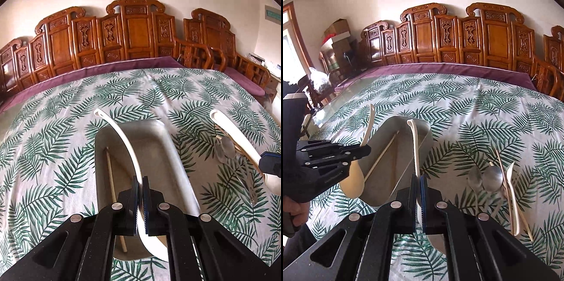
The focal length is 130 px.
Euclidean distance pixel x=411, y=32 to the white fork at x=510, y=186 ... 151 cm
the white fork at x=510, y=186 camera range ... 20 cm
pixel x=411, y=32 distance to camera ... 105 cm
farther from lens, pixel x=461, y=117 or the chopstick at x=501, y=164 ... Pixel x=461, y=117
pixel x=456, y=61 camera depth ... 106 cm
